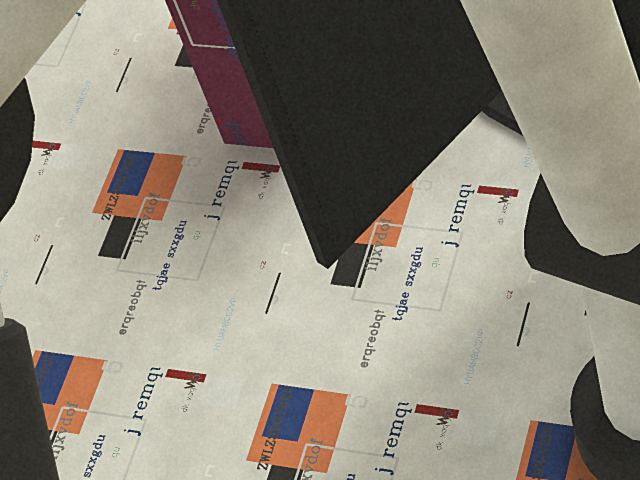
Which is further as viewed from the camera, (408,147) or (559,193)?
(408,147)

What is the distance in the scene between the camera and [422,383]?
3.547 feet

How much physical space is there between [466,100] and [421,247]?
0.457ft

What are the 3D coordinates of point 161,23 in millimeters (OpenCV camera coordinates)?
(-108, -148, 1290)

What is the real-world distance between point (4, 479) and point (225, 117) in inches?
24.50

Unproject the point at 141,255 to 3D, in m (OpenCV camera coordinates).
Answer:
(-0.111, 0.010, 1.179)

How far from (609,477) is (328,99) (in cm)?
25.7

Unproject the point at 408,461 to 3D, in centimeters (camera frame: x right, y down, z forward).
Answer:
(4.9, 12.4, 105.4)

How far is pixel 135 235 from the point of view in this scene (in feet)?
3.90

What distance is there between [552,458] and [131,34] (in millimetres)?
445

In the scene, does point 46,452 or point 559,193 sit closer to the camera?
point 46,452

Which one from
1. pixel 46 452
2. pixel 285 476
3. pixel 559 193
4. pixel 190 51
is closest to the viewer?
pixel 46 452

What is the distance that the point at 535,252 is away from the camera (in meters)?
0.87

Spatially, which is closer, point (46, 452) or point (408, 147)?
point (46, 452)

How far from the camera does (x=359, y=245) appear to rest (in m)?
1.15

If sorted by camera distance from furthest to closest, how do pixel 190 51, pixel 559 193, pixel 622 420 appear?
pixel 190 51 > pixel 622 420 > pixel 559 193

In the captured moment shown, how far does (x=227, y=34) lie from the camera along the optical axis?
111.7 cm

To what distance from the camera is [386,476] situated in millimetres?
1052

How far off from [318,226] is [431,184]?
0.20 meters

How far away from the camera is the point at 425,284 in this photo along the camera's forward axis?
44.10 inches

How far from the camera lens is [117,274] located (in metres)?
1.17

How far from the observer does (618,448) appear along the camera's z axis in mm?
992

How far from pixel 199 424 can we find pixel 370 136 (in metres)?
0.23
